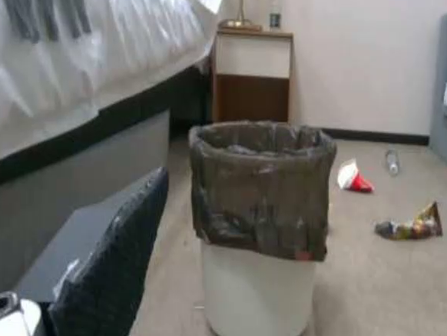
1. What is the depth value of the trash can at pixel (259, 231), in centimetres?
52.7 centimetres
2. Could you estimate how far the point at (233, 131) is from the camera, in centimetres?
73.5 centimetres
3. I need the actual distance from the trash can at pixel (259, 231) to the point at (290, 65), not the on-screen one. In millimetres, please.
1302 millimetres
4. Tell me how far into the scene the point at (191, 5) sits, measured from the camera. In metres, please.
1.502 metres
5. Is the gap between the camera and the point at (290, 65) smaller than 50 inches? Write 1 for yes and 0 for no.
0
